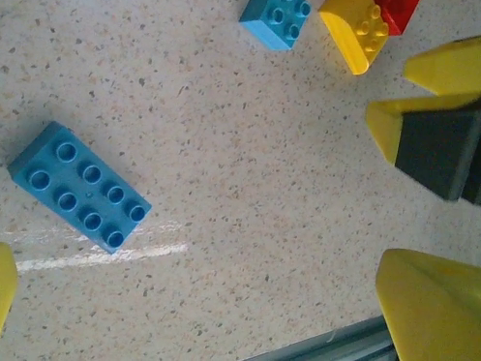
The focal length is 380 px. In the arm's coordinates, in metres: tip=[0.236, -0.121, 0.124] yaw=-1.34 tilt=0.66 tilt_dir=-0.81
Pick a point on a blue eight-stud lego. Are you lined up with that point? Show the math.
Blue eight-stud lego: at (78, 187)
Going straight down, the gripper lands at: (81, 177)
Gap right in the image ≈ -0.001 m
Gap up in the image ≈ -0.006 m
Image right, in the arm's axes = (cos(yaw), sin(yaw)) = (cos(-1.34), sin(-1.34)) = (0.229, -0.973)
Image up, in the arm's axes = (-sin(yaw), cos(yaw)) = (0.973, 0.229)
Move = gap right × image right + gap up × image up = -0.001 × (0.229, -0.973) + (-0.006) × (0.973, 0.229) = (-0.006, 0.000) m
Goal = tip + move = (0.236, -0.121) + (-0.006, 0.000) = (0.230, -0.121) m
Length of the move = √((-0.006)² + 0.000²) = 0.006 m
Lined up (within 0.02 m)? 0.006 < 0.02, so yes
